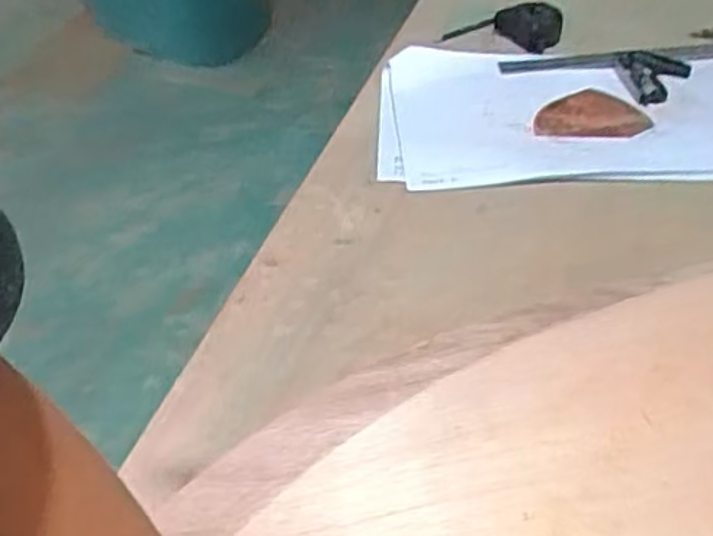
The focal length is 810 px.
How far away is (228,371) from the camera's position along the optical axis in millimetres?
665

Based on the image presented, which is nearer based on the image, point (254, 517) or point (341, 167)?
point (254, 517)

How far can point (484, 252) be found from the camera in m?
0.722

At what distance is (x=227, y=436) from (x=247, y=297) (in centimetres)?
15.0

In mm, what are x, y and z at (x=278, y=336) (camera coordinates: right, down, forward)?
(-66, 58, 691)

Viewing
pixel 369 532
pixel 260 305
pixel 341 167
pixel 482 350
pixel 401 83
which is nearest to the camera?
pixel 369 532

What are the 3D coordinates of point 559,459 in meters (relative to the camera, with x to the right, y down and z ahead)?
(0.137, 0.129, 0.539)

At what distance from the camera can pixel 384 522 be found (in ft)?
1.698

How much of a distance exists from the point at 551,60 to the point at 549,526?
1.962 feet

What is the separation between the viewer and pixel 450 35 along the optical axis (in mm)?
986

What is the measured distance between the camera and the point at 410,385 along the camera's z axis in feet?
2.007

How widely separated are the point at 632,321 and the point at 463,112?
333mm

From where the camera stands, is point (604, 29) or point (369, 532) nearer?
point (369, 532)

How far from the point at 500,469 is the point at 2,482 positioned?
331 mm

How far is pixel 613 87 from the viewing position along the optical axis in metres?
0.890

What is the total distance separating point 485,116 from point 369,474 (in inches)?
17.99

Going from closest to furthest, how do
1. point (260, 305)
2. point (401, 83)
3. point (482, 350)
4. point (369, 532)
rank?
1. point (369, 532)
2. point (482, 350)
3. point (260, 305)
4. point (401, 83)

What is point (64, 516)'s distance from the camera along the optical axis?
1.050ft

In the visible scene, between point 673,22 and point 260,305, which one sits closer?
point 260,305

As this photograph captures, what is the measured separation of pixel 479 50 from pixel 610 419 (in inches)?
21.16

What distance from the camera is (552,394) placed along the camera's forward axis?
0.577 m

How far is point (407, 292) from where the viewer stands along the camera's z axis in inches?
27.62

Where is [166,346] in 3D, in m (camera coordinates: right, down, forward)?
(-0.403, 0.167, 1.746)
